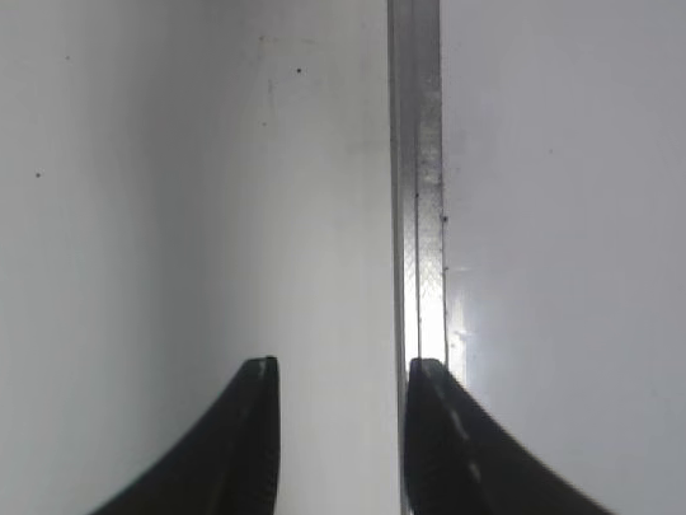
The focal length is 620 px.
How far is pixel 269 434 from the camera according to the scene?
10.4cm

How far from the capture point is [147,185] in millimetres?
254

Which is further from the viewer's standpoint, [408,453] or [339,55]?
[339,55]

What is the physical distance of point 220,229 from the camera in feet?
0.84

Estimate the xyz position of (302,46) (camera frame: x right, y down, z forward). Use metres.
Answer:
(-0.016, -0.084, 0.245)

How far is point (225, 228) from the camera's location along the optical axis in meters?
0.26

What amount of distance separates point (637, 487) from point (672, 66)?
16.8cm

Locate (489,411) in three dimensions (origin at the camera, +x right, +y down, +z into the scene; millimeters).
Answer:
(60, 63, 263)

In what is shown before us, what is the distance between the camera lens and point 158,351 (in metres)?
0.26

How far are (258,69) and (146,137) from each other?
2.11 inches

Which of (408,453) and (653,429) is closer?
(408,453)

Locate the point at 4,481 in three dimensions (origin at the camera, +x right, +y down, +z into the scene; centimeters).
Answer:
(-14.8, 9.7, 27.3)

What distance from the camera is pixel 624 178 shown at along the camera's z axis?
0.815 feet

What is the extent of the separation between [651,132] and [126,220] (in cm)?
21.1

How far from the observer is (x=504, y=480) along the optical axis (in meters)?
0.08

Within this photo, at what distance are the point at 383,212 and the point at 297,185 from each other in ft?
0.12

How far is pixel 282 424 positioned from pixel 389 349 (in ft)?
0.18

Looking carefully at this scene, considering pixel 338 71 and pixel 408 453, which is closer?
pixel 408 453

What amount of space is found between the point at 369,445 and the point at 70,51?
20.3cm

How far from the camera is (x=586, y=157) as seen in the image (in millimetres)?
248

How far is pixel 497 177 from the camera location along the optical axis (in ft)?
0.82
